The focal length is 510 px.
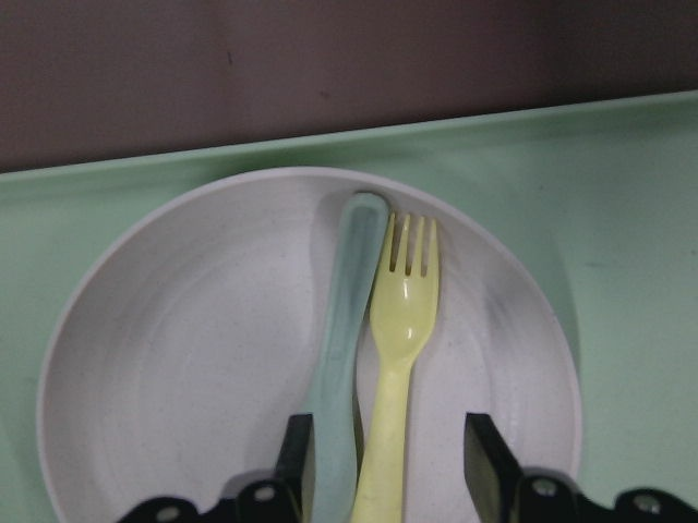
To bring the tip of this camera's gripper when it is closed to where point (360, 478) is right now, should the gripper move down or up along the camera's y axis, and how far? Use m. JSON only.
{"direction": "down", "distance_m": 0.030}

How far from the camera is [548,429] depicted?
0.669 feet

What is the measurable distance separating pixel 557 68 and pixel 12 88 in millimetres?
204

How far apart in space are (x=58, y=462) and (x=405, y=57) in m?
0.198

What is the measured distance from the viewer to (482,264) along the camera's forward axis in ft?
0.621

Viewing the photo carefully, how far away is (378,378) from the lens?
0.198 metres

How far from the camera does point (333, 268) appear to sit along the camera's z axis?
19.0 centimetres

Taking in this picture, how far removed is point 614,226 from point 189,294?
170mm

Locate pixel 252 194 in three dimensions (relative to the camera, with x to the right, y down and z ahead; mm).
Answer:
(-34, -24, 177)

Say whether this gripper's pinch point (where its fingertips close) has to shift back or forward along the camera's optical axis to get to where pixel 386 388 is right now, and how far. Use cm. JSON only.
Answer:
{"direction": "forward", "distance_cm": 3.6}

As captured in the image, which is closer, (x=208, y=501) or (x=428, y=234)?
(x=428, y=234)

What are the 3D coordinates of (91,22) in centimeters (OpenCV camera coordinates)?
(-9.5, -8.8, 18.4)

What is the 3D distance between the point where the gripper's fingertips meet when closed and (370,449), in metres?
0.045

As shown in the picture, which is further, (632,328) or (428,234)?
(632,328)

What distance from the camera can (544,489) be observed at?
0.359 feet

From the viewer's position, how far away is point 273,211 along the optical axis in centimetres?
18.6

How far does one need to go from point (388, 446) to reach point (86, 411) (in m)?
0.117

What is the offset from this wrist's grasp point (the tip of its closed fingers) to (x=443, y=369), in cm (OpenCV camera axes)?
(2.5, -1.5, 4.5)

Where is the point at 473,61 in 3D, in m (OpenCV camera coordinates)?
(0.047, -0.076, 0.191)

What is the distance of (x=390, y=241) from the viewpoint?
0.616 feet

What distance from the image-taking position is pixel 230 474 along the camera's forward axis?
0.209 m

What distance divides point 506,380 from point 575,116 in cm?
10.7

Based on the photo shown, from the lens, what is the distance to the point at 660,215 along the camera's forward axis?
0.201 m

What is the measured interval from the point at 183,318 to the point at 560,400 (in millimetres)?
150
